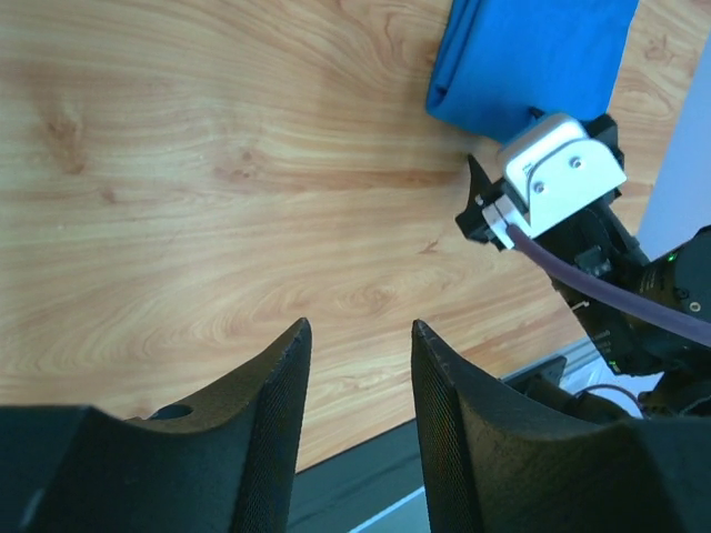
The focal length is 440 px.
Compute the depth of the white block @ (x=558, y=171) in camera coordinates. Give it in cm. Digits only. 23.9
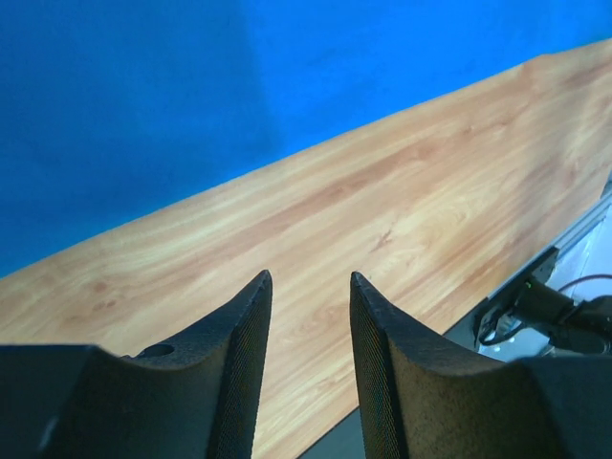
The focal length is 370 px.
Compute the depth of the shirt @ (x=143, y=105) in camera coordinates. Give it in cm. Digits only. 14.5
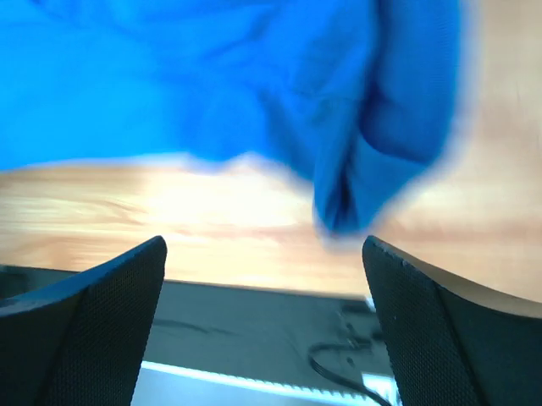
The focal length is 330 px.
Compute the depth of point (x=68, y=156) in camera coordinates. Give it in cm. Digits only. 35.9
